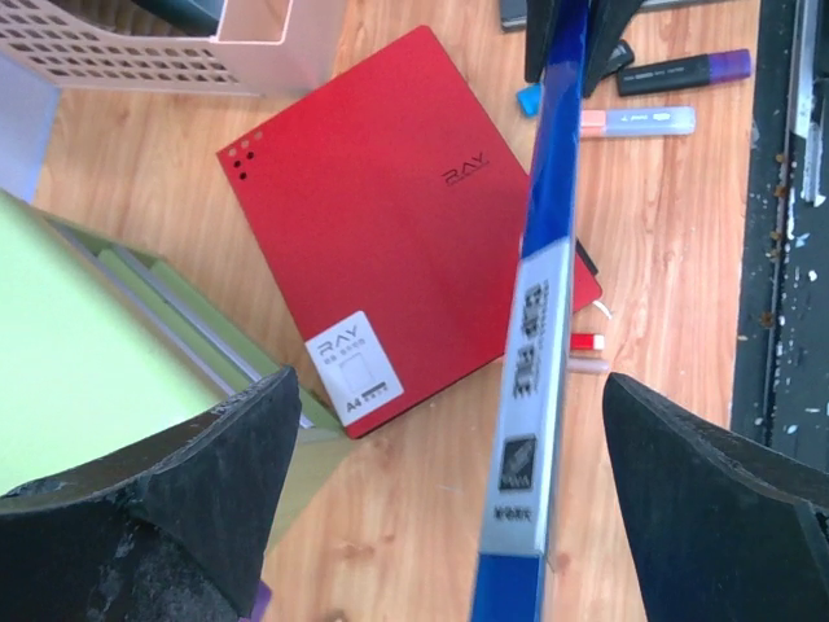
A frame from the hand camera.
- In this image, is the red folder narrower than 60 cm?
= Yes
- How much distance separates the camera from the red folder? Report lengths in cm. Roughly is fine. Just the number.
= 50
